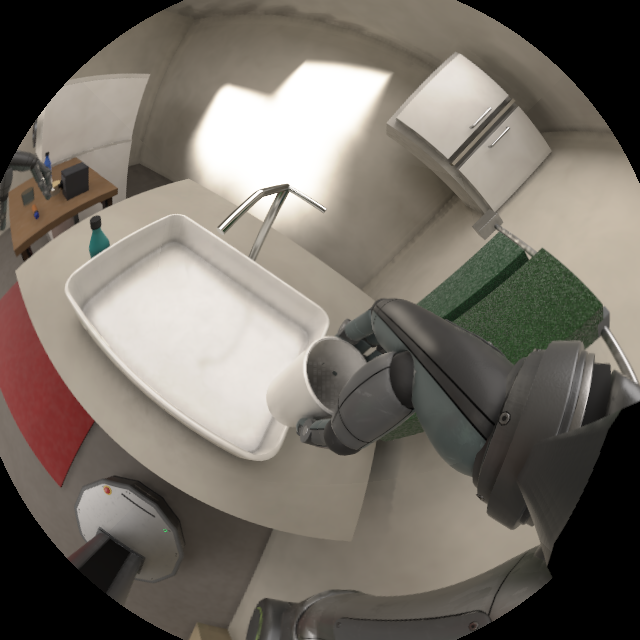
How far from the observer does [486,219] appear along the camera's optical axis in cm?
57.5

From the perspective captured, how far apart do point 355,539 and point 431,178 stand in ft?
8.200

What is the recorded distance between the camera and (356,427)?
0.090 metres

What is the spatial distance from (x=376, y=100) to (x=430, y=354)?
2.272 m

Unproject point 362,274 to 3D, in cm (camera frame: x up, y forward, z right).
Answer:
(52.5, 234.5, 49.0)

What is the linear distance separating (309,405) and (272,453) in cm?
25.2

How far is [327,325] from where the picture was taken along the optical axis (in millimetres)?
576

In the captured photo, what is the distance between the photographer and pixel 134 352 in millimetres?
349

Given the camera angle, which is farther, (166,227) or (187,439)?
(166,227)

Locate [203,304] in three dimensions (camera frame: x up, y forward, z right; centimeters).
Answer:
(4.4, 52.6, -32.7)

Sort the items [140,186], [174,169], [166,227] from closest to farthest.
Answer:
1. [166,227]
2. [140,186]
3. [174,169]

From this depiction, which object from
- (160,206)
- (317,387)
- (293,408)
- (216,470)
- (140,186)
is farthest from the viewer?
(140,186)

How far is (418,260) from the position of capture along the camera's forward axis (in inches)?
58.45

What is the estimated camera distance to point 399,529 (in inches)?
14.83

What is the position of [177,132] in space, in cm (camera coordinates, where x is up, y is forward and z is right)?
(254.5, 153.3, -193.4)

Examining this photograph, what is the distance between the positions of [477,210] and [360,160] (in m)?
1.166

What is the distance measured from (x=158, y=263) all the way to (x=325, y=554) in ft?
4.047

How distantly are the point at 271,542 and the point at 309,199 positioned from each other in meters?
1.651

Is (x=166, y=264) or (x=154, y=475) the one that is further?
(x=154, y=475)

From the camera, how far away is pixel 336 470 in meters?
0.469

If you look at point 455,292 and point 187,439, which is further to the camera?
point 455,292

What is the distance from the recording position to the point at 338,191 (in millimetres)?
1809

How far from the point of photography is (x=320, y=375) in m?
0.234
